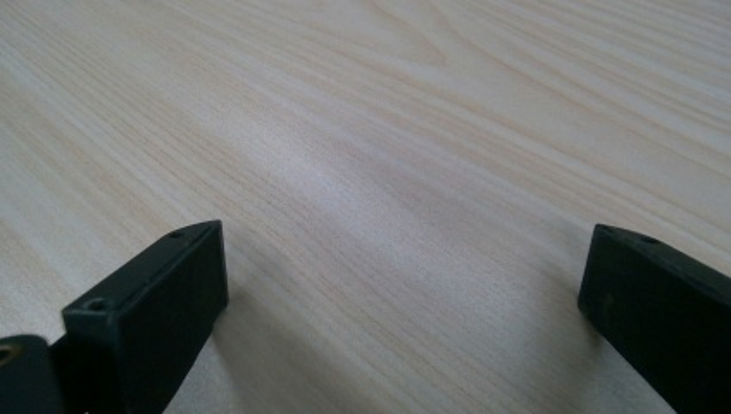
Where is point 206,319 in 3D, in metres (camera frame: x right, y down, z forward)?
(-0.031, 0.022, 0.072)

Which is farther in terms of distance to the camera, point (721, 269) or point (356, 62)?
point (356, 62)

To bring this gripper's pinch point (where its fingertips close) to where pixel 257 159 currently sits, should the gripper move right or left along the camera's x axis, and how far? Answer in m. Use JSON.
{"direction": "left", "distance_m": 0.043}

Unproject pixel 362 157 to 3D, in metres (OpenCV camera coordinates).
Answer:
(-0.001, -0.015, 0.118)

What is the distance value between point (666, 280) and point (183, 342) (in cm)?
8.3

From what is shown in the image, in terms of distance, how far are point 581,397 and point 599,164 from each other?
0.069 meters

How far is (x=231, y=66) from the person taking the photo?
13.7 centimetres

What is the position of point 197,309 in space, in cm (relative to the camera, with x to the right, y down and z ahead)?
(-3.0, 1.9, 6.8)

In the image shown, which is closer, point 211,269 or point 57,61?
point 211,269

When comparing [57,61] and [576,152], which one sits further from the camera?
[57,61]

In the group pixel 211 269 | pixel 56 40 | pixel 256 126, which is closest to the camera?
pixel 211 269

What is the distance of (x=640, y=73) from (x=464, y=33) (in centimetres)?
6.5

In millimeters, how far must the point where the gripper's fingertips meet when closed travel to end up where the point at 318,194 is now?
25

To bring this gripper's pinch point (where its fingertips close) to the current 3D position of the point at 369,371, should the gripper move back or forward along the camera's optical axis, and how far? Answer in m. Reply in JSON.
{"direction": "back", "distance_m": 0.023}

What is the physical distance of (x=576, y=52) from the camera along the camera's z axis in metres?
0.140

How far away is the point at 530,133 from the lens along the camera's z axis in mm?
122

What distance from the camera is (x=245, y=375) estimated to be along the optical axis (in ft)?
0.294

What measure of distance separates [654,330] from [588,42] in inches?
4.68

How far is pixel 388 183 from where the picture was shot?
0.373 feet

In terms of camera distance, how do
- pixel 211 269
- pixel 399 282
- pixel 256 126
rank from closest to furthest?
1. pixel 211 269
2. pixel 399 282
3. pixel 256 126

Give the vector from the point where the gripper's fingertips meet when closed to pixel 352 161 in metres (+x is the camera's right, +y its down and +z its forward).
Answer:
(-0.013, -0.021, 0.005)

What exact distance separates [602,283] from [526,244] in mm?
28

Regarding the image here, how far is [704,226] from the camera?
10.6 centimetres

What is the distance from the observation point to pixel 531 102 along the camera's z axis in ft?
0.421

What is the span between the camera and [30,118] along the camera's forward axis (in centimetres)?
12.7

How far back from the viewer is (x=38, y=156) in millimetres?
120

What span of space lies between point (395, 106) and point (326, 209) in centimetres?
4.5
